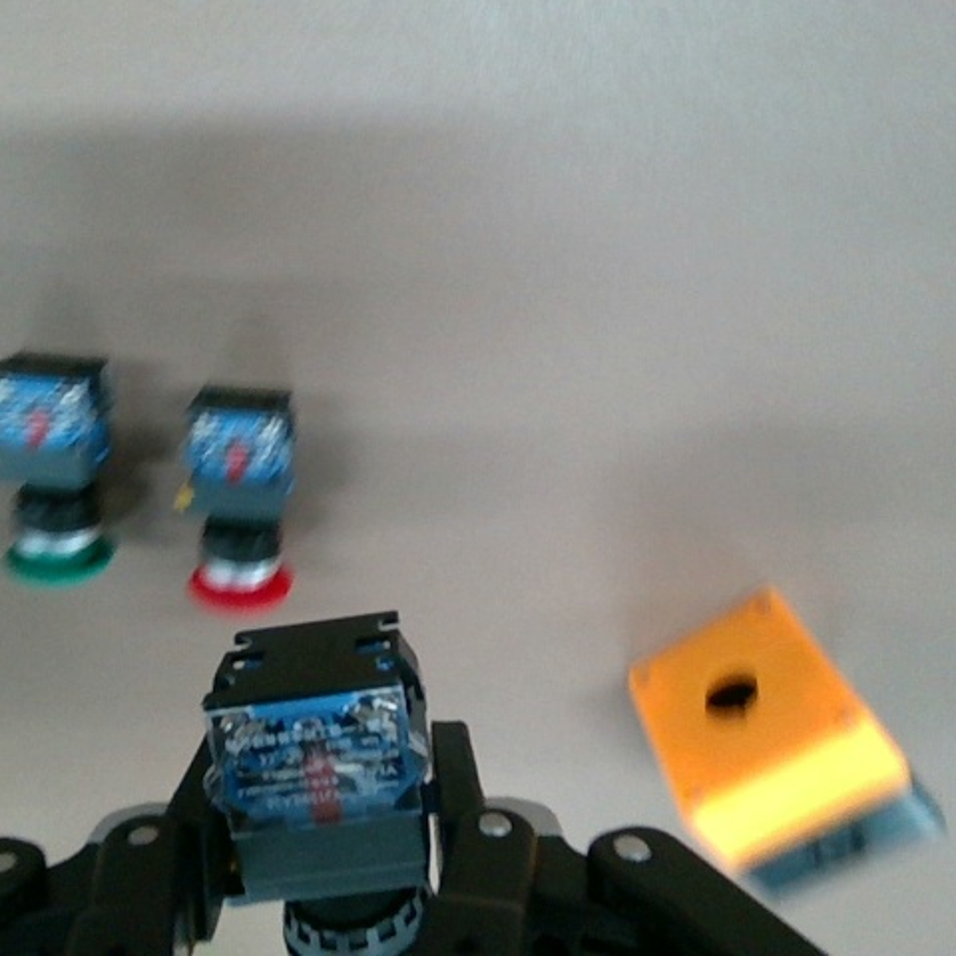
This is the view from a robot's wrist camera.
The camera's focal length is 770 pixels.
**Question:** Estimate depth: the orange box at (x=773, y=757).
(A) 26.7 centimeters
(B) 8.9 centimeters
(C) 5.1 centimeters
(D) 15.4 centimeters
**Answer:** A

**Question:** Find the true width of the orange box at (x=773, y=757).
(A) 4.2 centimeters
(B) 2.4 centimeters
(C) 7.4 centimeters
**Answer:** C

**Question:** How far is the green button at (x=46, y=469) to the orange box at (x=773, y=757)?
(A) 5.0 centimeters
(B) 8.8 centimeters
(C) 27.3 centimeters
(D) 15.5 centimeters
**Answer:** C

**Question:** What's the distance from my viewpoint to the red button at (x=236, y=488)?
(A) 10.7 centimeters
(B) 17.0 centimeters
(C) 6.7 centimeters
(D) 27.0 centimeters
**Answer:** D

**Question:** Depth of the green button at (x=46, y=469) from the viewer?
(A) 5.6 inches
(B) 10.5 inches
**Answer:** B

